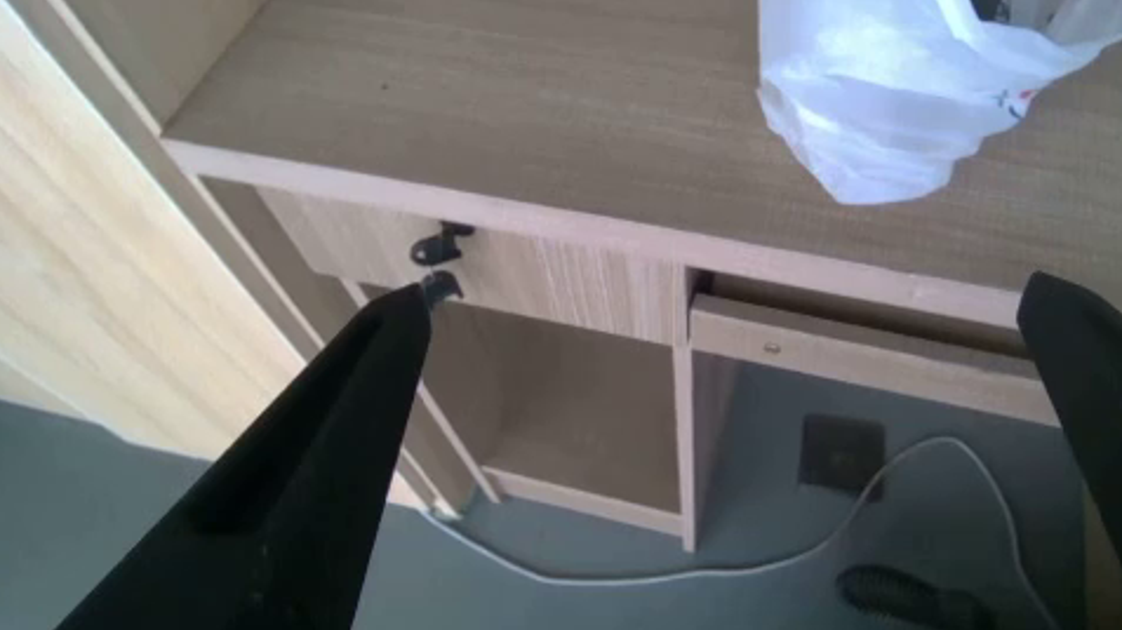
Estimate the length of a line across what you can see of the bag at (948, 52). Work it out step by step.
Actual size ≈ 15.4 cm
Opposite edges: (758, 52), (1099, 52)
Size in pixels = 1099 - 758 = 341 px
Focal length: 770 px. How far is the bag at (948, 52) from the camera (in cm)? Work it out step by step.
Distance from the camera = focal length × actual size / size in pixels = 770 × 15.4 / 341 = 34.8 cm
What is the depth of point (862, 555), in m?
0.997
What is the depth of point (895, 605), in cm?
94.7
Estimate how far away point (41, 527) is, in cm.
113.7
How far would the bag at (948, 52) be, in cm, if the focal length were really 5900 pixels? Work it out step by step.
Distance from the camera = focal length × actual size / size in pixels = 5900 × 15.4 / 341 = 266.5 cm
